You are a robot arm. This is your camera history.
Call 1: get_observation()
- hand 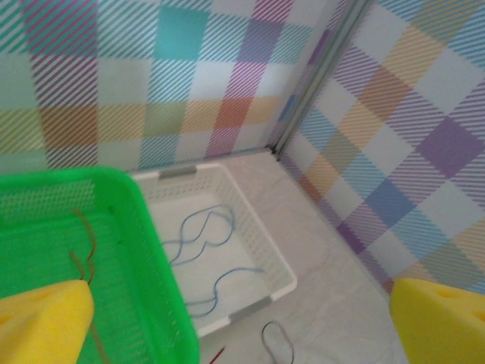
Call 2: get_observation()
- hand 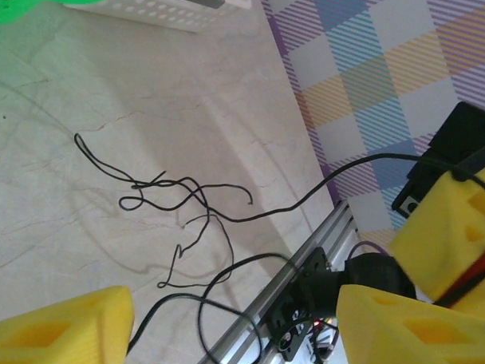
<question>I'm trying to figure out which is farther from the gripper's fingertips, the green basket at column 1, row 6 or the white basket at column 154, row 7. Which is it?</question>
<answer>the white basket</answer>
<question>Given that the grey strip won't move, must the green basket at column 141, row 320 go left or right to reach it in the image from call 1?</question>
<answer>right</answer>
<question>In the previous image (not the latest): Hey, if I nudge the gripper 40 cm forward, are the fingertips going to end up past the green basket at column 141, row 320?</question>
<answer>yes</answer>
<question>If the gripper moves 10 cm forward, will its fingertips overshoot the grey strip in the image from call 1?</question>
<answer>no</answer>
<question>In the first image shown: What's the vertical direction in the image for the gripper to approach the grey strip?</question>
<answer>down</answer>
